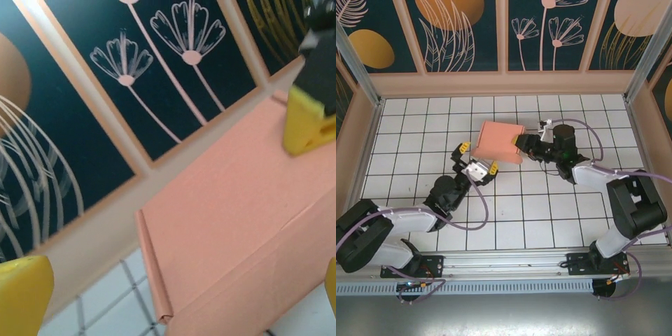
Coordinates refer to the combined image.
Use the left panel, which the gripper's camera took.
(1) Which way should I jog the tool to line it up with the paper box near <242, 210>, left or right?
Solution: right
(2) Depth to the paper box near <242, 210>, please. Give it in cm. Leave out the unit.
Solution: 17.1
